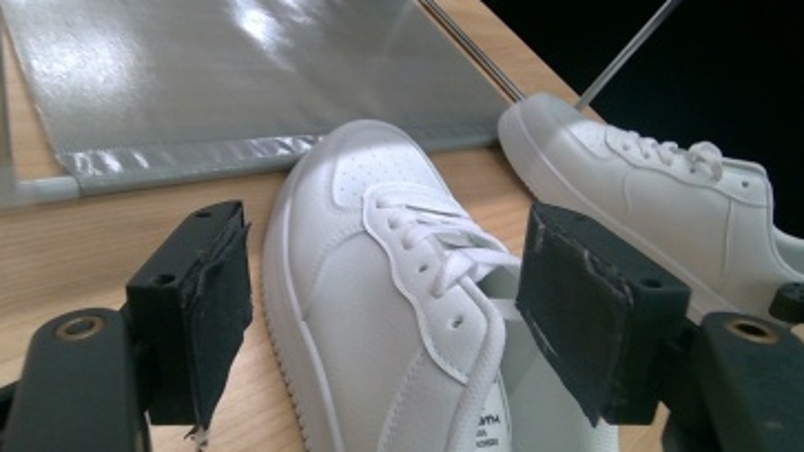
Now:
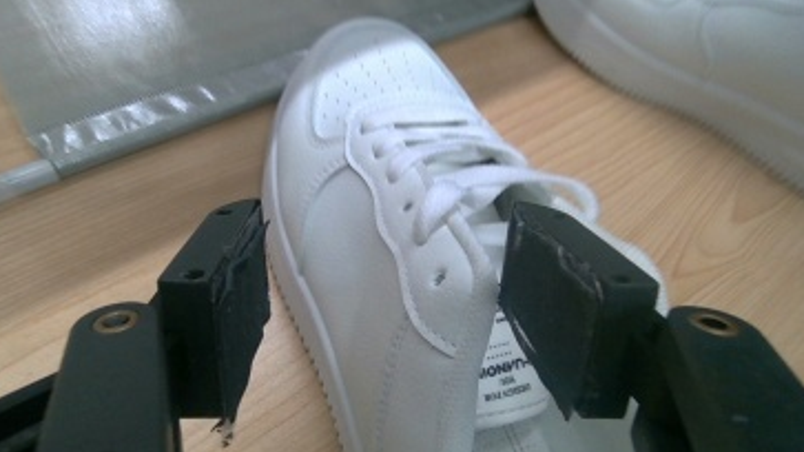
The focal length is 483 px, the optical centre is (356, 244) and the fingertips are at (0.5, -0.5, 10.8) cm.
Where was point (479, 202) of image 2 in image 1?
[476, 276]
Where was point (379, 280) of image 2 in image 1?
[392, 324]
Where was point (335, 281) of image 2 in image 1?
[341, 326]
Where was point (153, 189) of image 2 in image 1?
[165, 224]
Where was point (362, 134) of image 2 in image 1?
[377, 208]
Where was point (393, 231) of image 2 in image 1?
[409, 286]
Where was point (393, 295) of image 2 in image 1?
[408, 336]
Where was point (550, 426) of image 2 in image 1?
out of view
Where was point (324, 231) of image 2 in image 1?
[336, 283]
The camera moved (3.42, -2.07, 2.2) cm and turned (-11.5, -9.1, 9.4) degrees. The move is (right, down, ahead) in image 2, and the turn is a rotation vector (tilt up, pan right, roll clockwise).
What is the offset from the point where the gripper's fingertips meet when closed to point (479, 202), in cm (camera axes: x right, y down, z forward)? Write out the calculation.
Same point in image 1: (476, 276)
Lens distortion: small
Without the rotation = (476, 276) rotated by (11.5, 9.1, -9.4) degrees = (559, 150)
Disparity in x = 559 - 479 = 80 px
Pixels from centre = 559 - 356 = 203 px
Depth = (focal length · move right - pixels from centre · move ahead) / disparity = (483 · 3.42 - 203 · 2.2) / 80 = (1651.86 - 446.6) / 80 = 1205.26 / 80 = 15.1 cm
Right of the camera = (x - centre x) · depth / focal length = (479 - 356) · 15.1 / 483 = 3.8 cm
Down from the camera = (y - centre y) · depth / focal length = (202 - 244) · 15.1 / 483 = -1.3 cm
Offset = (right, down, depth) - fingertips = (3.8, -1.3, 15.1) - (0.5, -0.5, 10.8) = (3.3, -0.8, 4.3) cm
Would closing now pinch that exact spot? no
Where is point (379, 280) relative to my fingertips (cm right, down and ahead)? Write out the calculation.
Same point in image 1: (392, 324)
Lens distortion: small
Without the rotation = (392, 324) rotated by (11.5, 9.1, -9.4) degrees = (475, 214)
Disparity in x = 475 - 379 = 96 px
Pixels from centre = 475 - 356 = 119 px
Depth = (focal length · move right - pixels from centre · move ahead) / disparity = (483 · 3.42 - 119 · 2.2) / 96 = (1651.86 - 261.8) / 96 = 1390.06 / 96 = 14.5 cm
Right of the camera = (x - centre x) · depth / focal length = (379 - 356) · 14.5 / 483 = 0.7 cm
Down from the camera = (y - centre y) · depth / focal length = (280 - 244) · 14.5 / 483 = 1.1 cm
Offset = (right, down, depth) - fingertips = (0.7, 1.1, 14.5) - (0.5, -0.5, 10.8) = (0.2, 1.6, 3.7) cm
Would closing now pinch that exact spot? no
